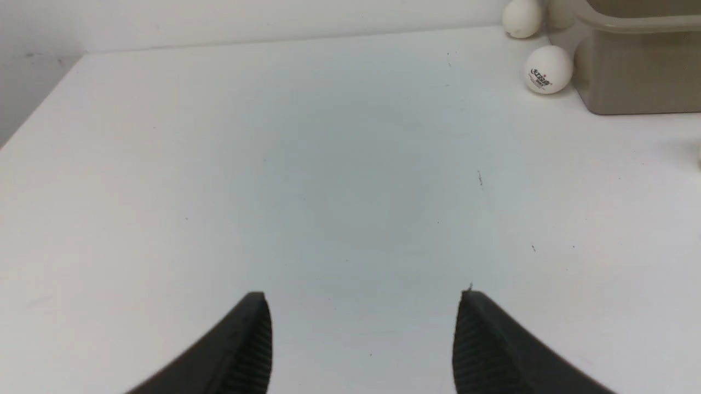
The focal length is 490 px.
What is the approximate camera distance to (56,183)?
1.275ft

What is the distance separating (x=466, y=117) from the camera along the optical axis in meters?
0.42

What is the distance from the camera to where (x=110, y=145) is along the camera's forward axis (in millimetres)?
423

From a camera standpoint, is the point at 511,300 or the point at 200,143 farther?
the point at 200,143

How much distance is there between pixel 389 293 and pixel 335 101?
0.22 meters

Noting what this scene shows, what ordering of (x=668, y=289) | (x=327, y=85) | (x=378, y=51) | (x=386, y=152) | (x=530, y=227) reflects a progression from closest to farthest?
(x=668, y=289)
(x=530, y=227)
(x=386, y=152)
(x=327, y=85)
(x=378, y=51)

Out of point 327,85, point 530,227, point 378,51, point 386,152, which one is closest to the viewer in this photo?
point 530,227

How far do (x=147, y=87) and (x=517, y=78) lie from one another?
0.36m

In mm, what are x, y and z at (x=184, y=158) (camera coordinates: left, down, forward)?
(136, -36, 403)

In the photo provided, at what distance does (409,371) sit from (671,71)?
11.49 inches

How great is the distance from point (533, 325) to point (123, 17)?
20.49 inches

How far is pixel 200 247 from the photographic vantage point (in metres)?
0.33

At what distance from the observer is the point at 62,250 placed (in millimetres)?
333

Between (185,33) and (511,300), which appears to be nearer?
(511,300)

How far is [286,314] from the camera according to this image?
0.28 m

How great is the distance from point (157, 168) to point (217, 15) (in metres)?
0.23

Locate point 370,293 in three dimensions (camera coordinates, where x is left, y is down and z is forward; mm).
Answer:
(-10, 53, 289)

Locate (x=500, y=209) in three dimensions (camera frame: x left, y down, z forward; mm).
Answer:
(-99, 5, 334)

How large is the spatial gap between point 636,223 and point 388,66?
0.27m

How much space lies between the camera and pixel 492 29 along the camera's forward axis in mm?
541

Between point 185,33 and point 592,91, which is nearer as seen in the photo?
point 592,91

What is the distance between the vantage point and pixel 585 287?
0.928 ft

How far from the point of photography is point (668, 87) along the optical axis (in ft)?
1.22
